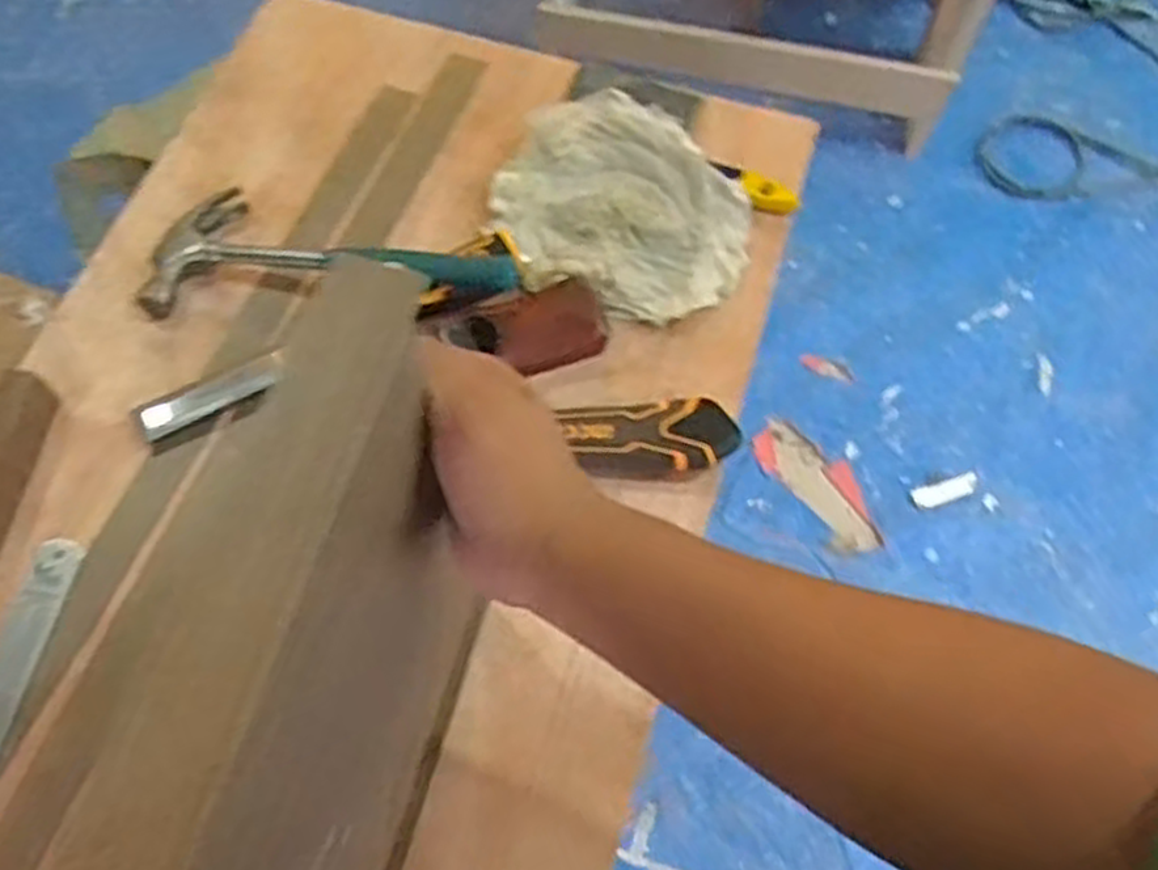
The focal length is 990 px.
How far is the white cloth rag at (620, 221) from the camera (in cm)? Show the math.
Endpoints: (487, 206), (751, 206)
True size ≈ 18.5 cm
Size in pixels = 751 − 487 = 264 px
Depth = focal length × true size / size in pixels = 990 × 18.5 / 264 = 69.4 cm
